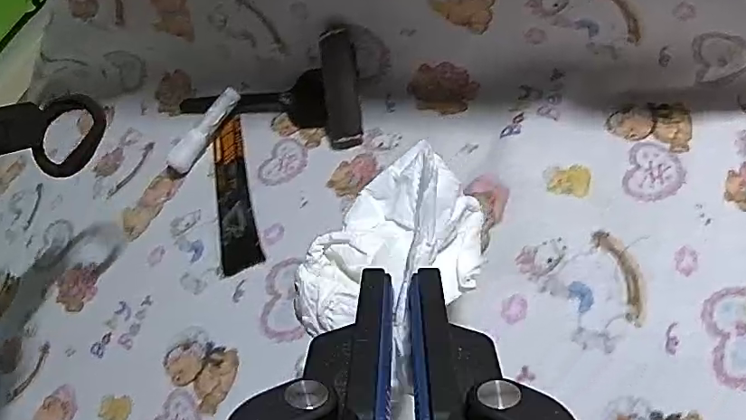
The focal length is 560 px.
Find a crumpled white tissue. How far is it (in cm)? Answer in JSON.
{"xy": [401, 229], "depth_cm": 14.6}
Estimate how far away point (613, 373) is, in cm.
15.8
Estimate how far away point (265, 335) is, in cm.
20.4
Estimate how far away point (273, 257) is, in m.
0.228
